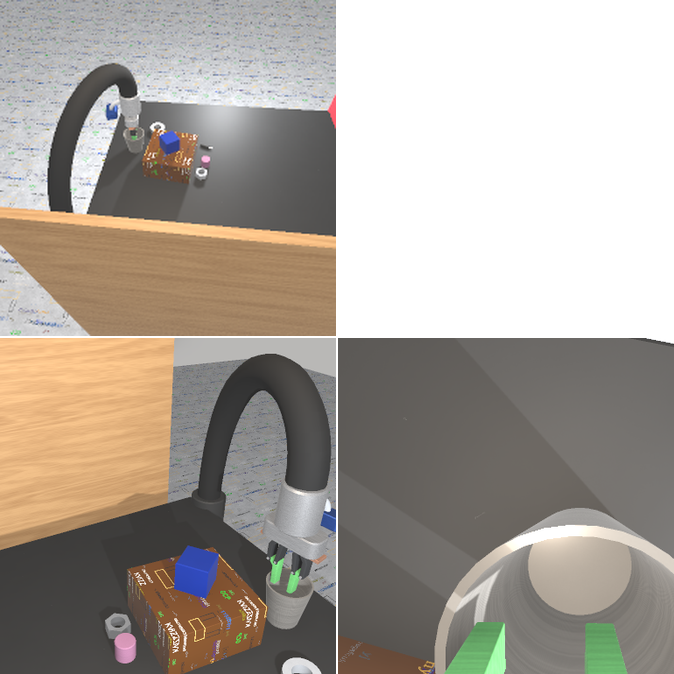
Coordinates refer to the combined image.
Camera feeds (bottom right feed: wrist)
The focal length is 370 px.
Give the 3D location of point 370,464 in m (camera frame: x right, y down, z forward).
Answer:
(-0.063, -0.020, 0.192)

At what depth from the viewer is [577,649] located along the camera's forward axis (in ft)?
0.525

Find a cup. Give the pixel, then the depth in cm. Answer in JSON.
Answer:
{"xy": [578, 595], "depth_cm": 18.0}

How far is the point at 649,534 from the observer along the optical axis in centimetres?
17.1

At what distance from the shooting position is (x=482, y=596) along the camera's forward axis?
13.0cm

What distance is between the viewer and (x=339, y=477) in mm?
196

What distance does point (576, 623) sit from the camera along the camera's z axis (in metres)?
0.176

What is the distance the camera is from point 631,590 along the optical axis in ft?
0.551

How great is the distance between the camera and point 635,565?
164mm

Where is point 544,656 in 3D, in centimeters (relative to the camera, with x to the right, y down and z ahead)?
(1.6, 6.1, 15.4)

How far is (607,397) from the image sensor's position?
0.534ft

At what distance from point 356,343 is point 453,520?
0.092 metres
